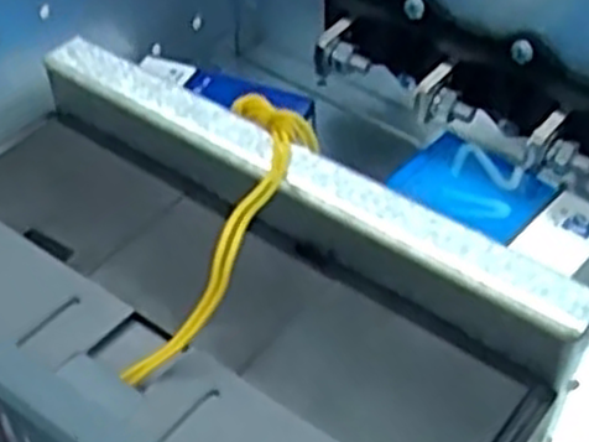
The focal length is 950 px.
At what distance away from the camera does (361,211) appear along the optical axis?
22.5 cm

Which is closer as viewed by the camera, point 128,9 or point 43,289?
point 43,289

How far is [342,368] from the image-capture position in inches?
8.42

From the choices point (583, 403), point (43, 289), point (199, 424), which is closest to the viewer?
point (199, 424)

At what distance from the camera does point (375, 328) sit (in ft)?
0.730

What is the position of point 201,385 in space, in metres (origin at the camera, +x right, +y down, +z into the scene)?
(-0.021, 0.037, 0.210)

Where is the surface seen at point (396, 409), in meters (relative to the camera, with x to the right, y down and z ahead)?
(0.022, 0.041, 0.206)

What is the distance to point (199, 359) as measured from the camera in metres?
0.214

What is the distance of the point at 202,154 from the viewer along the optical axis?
246 millimetres

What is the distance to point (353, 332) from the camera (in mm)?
221

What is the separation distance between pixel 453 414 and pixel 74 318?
0.090m

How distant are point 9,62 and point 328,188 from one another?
214 millimetres

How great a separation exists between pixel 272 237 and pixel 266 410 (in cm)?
5.1

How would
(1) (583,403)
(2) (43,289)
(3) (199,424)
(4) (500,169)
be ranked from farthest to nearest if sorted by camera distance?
(4) (500,169) > (1) (583,403) > (2) (43,289) > (3) (199,424)

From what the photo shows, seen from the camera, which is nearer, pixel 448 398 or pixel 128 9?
pixel 448 398

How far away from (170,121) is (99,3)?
0.193 m

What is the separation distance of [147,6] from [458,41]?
14.5 centimetres

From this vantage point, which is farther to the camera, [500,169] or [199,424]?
[500,169]

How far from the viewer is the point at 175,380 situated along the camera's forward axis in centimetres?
21.0

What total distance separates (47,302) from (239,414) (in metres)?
0.056

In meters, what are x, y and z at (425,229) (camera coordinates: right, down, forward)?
(0.031, 0.002, 0.221)

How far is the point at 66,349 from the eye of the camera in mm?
217

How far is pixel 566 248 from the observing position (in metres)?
0.366
